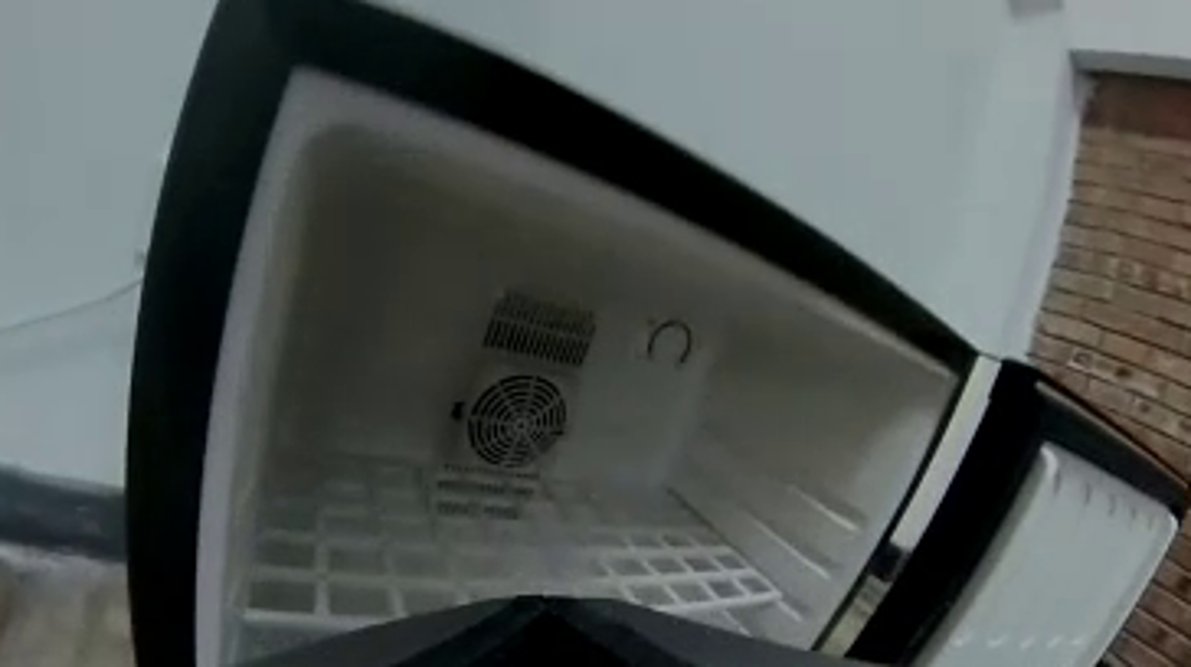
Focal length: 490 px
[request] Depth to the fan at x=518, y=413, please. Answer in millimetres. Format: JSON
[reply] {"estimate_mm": 374}
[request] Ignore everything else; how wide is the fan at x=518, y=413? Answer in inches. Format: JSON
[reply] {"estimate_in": 3.1}
